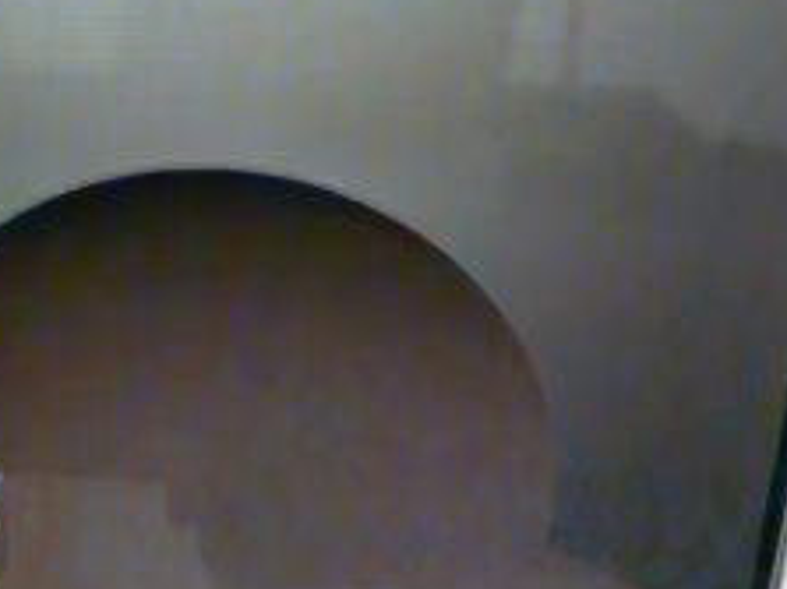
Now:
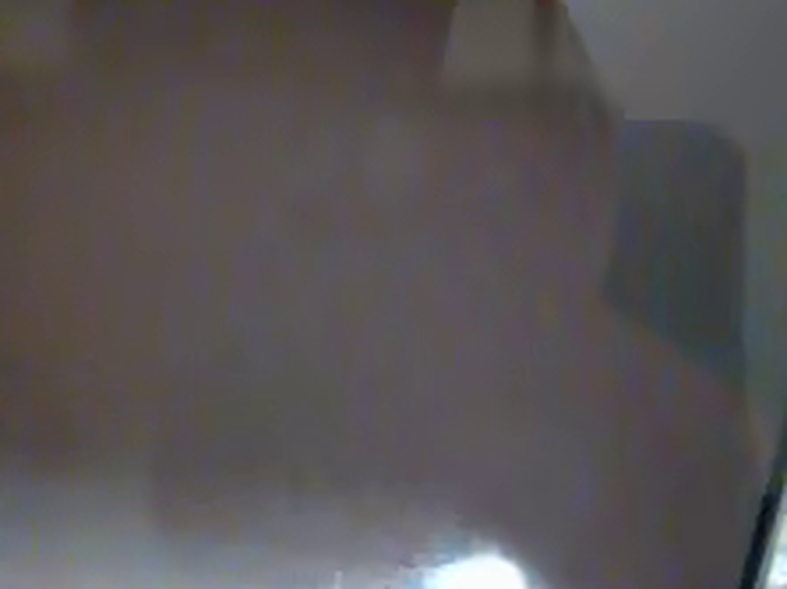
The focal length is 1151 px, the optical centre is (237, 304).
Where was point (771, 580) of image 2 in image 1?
out of view
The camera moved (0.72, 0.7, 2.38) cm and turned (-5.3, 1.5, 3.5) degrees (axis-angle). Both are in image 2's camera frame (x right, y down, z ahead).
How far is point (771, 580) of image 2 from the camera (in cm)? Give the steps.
Same point in image 1: out of view, so can't triangulate
Estimated depth: about 10.1 cm
